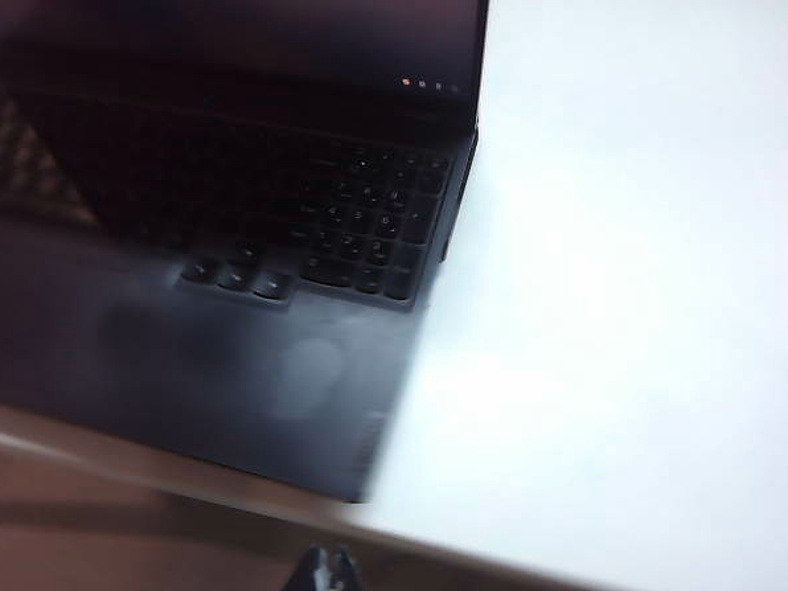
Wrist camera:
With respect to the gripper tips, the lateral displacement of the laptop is 9.8 centimeters left.
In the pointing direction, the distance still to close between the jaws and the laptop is 27.4 centimeters.
